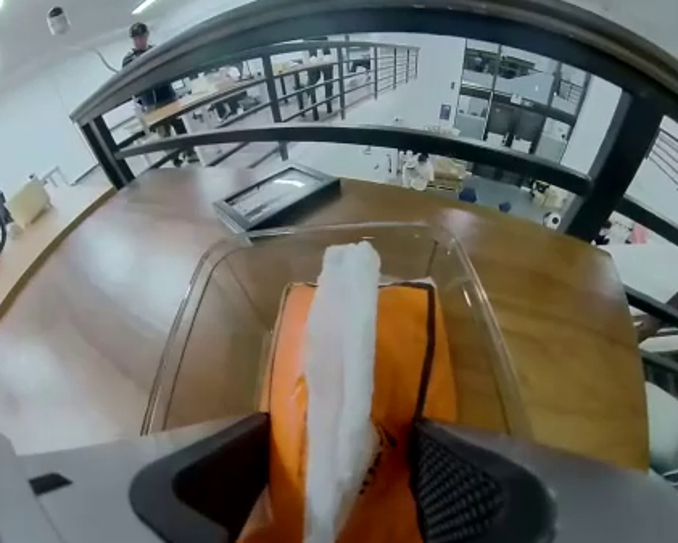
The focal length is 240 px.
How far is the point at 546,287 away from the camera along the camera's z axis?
0.716ft

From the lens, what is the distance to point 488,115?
586.4 centimetres

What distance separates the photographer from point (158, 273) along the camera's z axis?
28.2 centimetres

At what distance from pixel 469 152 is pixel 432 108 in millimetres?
7781

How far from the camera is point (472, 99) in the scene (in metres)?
5.735

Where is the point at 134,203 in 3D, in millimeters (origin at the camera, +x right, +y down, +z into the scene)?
(-457, -165, 447)

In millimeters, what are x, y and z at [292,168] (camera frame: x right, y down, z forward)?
(-79, -178, 401)

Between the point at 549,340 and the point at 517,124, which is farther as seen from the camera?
the point at 517,124

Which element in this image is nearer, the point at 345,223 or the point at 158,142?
the point at 345,223

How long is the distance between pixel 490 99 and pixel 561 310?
8.278m

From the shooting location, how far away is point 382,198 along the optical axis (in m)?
0.334

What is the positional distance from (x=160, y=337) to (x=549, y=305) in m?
0.411

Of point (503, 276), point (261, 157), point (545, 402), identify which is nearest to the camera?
point (545, 402)

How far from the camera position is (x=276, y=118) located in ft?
5.935

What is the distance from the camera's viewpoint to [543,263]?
0.791 feet

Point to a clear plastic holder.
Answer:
(189,323)

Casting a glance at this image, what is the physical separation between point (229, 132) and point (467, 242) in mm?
550

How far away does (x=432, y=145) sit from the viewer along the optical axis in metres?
0.372

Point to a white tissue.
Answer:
(347, 347)

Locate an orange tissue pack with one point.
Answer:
(403, 364)
